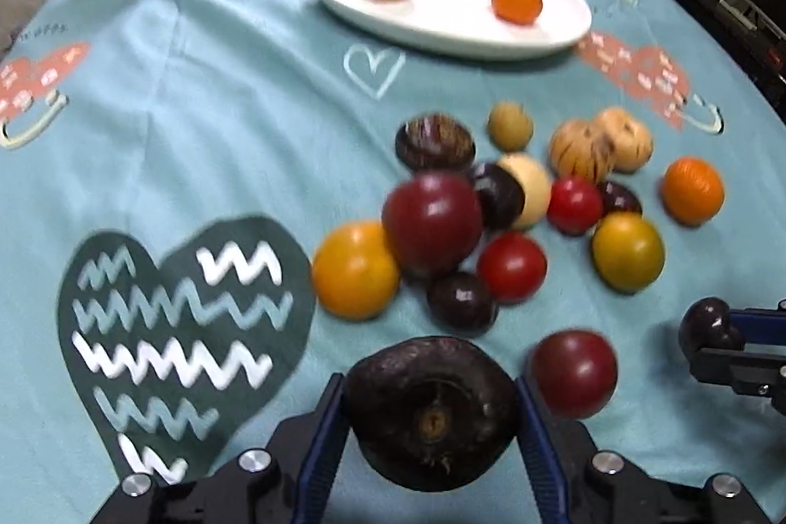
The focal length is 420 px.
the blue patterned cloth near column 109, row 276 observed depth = 16 centimeters.
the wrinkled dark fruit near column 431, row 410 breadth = 5 centimeters.
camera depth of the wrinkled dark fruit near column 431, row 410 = 10 centimeters.
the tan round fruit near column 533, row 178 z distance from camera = 20 centimeters.
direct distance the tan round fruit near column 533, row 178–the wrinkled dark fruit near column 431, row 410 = 14 centimeters.
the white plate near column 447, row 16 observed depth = 30 centimeters.
